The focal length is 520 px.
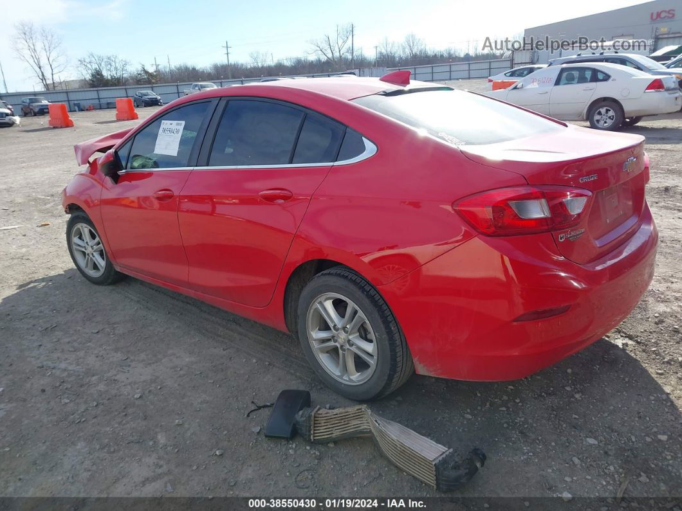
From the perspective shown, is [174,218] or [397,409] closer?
[397,409]

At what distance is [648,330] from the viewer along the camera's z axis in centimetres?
344

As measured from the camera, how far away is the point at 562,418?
8.86 feet

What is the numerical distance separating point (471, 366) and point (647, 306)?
2083 mm

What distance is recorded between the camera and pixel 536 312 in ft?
7.41

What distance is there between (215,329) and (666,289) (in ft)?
11.3

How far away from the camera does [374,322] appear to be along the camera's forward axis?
263 centimetres

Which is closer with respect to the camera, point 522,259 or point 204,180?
point 522,259

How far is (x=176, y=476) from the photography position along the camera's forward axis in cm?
248

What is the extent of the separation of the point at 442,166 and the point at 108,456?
220cm

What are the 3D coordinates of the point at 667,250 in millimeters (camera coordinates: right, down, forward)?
(2998, -48, 4762)

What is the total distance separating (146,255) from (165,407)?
4.75 ft

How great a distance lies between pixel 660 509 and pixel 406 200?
167 cm

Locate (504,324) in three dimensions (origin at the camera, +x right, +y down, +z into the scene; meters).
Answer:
(0.72, 0.30, 2.28)

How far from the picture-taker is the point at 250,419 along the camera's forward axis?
2869mm

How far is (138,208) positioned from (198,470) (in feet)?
7.04

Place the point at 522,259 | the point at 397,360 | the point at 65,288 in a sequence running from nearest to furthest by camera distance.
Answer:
the point at 522,259 < the point at 397,360 < the point at 65,288

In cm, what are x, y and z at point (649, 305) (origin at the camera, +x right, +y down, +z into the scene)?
(223, 36, 376)

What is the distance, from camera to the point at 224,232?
3246 mm

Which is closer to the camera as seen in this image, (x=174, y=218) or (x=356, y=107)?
(x=356, y=107)

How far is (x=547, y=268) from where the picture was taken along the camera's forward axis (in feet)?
7.34

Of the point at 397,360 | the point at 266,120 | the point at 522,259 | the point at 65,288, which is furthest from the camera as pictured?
the point at 65,288

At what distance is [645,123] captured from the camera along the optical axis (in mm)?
14469
